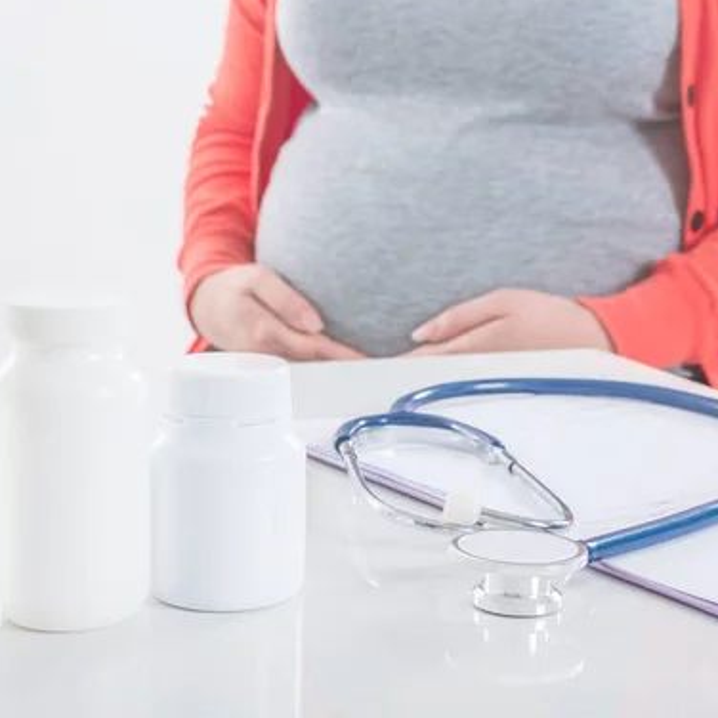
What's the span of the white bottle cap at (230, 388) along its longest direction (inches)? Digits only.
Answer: 1.6
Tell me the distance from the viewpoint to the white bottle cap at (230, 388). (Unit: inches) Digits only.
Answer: 27.5
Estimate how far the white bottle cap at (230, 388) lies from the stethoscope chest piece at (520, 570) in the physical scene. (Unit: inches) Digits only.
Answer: 4.6
